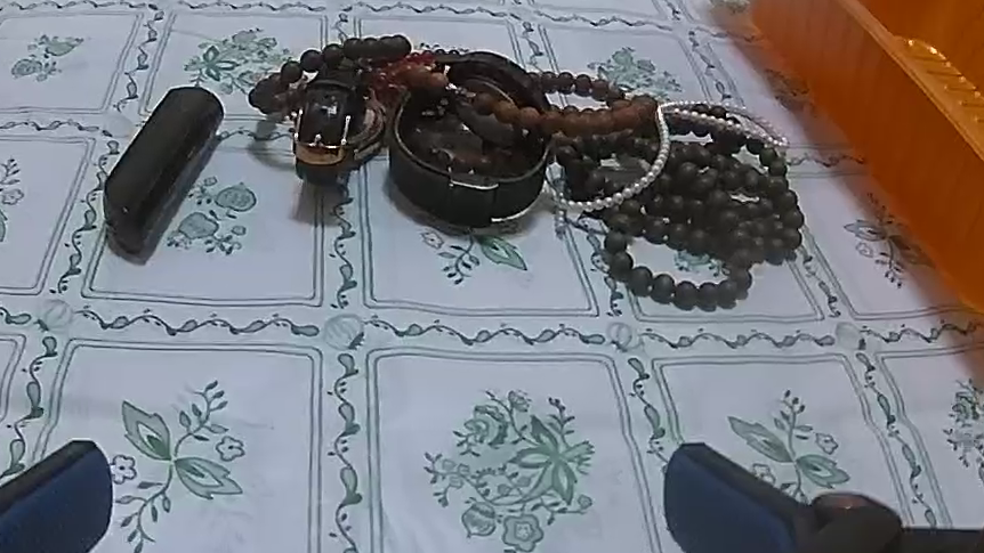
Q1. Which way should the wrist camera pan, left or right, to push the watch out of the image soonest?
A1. right

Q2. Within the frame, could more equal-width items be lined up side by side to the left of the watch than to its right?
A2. no

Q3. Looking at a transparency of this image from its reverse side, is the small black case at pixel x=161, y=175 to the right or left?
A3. right

